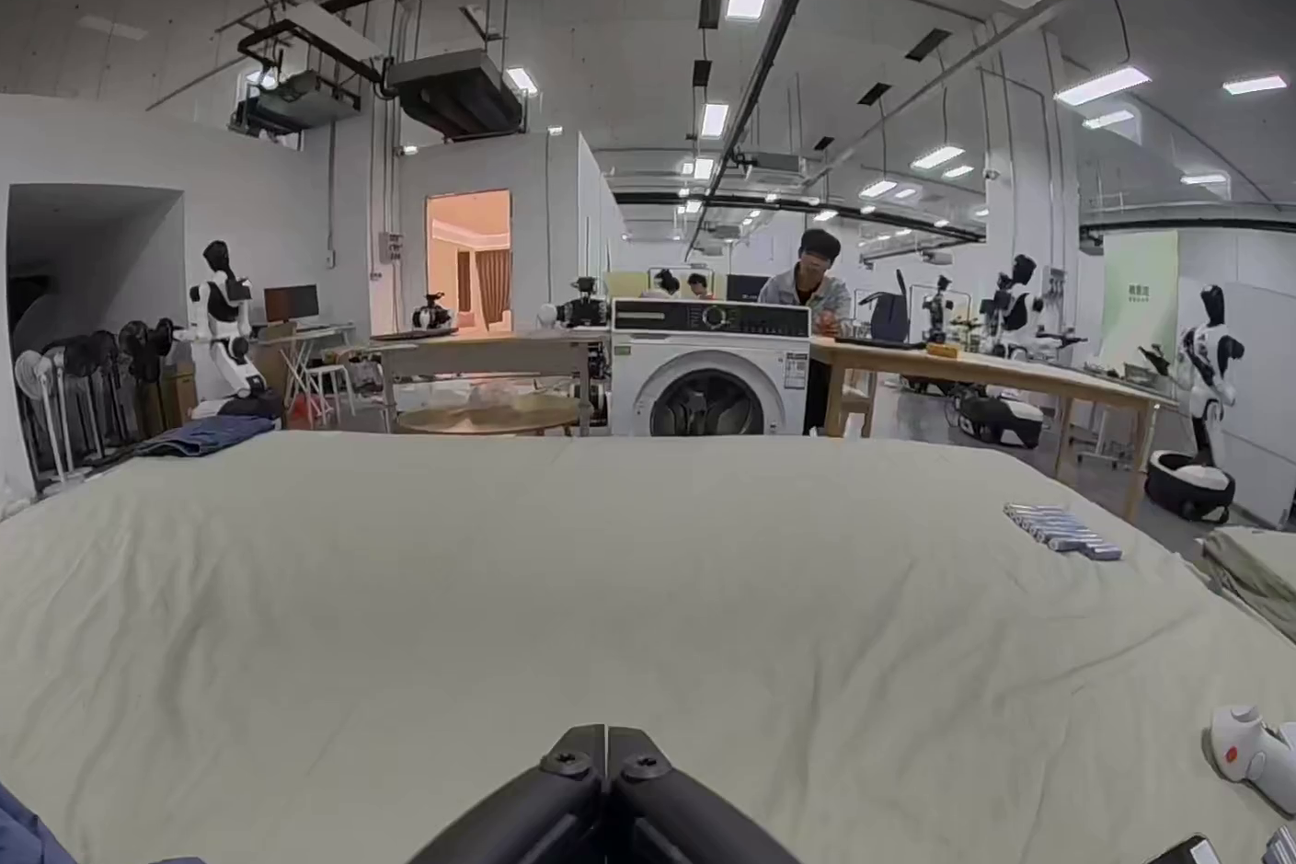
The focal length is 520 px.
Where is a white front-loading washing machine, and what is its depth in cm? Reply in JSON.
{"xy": [693, 366], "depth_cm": 146.8}
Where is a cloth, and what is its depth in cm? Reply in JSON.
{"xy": [209, 435], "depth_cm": 91.2}
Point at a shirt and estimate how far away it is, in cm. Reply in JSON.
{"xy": [779, 293], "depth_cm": 241.1}
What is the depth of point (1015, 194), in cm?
420.7
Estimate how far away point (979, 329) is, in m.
5.23
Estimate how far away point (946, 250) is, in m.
6.17
